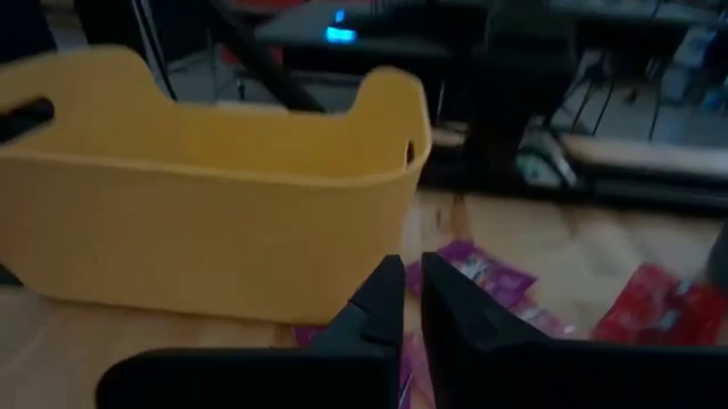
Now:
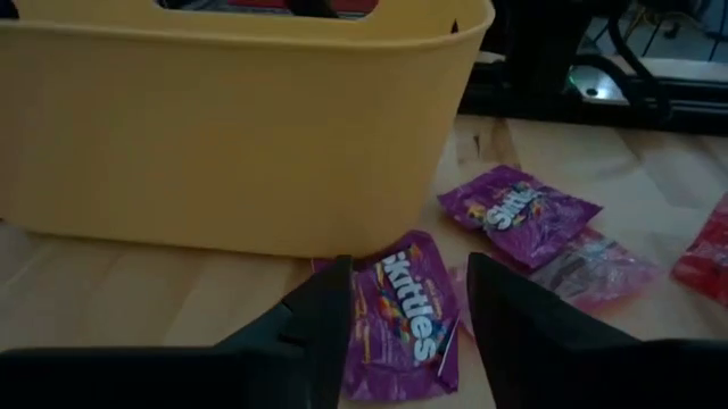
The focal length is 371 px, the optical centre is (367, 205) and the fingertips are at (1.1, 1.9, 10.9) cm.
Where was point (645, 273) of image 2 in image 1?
[568, 335]
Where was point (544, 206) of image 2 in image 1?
[489, 277]
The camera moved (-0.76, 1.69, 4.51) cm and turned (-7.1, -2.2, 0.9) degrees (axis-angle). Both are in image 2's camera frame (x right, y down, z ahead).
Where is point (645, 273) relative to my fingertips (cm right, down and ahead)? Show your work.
Same point in image 1: (568, 335)
Lens distortion: small
Without the rotation = (568, 335) rotated by (7.1, 2.2, -0.9) degrees = (581, 284)
Parallax in x = 581 − 645 = -64 px
Pixels from centre = 581 − 367 = 214 px
Depth = (focal length × move right − pixels from centre × move ahead) ÷ parallax = (371 × (-0.76) − 214 × 4.51) ÷ (-64) = (-281.96 − 965.14) ÷ (-64) = -1247.1 ÷ (-64) = 19.5 cm
Right of the camera ≈ 14.8 cm
Down from the camera ≈ 3.6 cm
From the fingertips = (right, down, depth) − fingertips = (14.8, 3.6, 19.5) − (1.1, 1.9, 10.9) = (13.7, 1.7, 8.6) cm
Would the fingertips close on that exact spot? no
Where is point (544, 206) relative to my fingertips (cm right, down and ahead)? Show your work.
Same point in image 1: (489, 277)
Lens distortion: small
Without the rotation = (489, 277) rotated by (7.1, 2.2, -0.9) degrees = (504, 229)
Parallax in x = 504 − 544 = -40 px
Pixels from centre = 504 − 367 = 137 px
Depth = (focal length × move right − pixels from centre × move ahead) ÷ parallax = (371 × (-0.76) − 137 × 4.51) ÷ (-40) = (-281.96 − 617.87) ÷ (-40) = -899.83 ÷ (-40) = 22.5 cm
Right of the camera = (x − centre x) × depth ÷ focal length = (544 − 367) × 22.5 ÷ 371 = 10.7 cm
Down from the camera = (y − centre y) × depth ÷ focal length = (206 − 205) × 22.5 ÷ 371 = 0.1 cm
From the fingertips = (right, down, depth) − fingertips = (10.7, 0.1, 22.5) − (1.1, 1.9, 10.9) = (9.6, -1.8, 11.6) cm
Would the fingertips close on that exact spot? no
